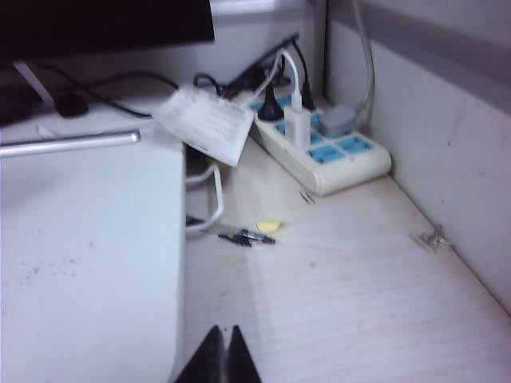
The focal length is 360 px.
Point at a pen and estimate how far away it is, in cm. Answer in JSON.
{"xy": [247, 236], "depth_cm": 34.5}
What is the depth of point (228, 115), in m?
0.47
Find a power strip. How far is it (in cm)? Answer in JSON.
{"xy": [319, 148], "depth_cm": 41.5}
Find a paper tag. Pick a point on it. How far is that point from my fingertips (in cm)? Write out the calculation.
Where the fingertips would meet: pixel (226, 331), depth ≈ 9.6 cm
Paper tag: pixel (204, 124), depth ≈ 42.2 cm
Forward = object depth - fingertip depth = 42.2 - 9.6 = 32.6 cm
Right of the fingertips ≈ -5.6 cm
Down from the fingertips ≈ -11.4 cm
Straight-line distance = √(forward² + right² + down²) = √(32.6² + (-5.6)² + (-11.4)²) = 35.0 cm
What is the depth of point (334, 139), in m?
0.43
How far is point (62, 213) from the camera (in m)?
0.30
